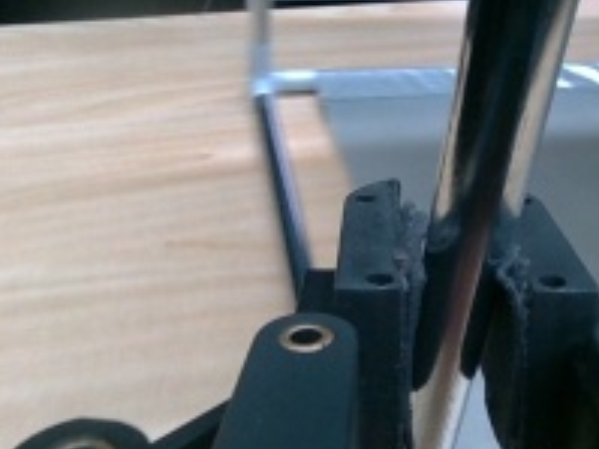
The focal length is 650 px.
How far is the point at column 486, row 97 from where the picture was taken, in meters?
0.070 m
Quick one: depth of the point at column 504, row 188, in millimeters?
75 mm
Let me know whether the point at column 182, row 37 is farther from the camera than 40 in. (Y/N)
N
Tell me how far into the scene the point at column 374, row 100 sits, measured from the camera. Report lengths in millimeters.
331 mm
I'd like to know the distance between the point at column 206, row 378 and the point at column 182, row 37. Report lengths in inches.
10.2 in
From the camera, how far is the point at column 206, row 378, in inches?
7.6 in
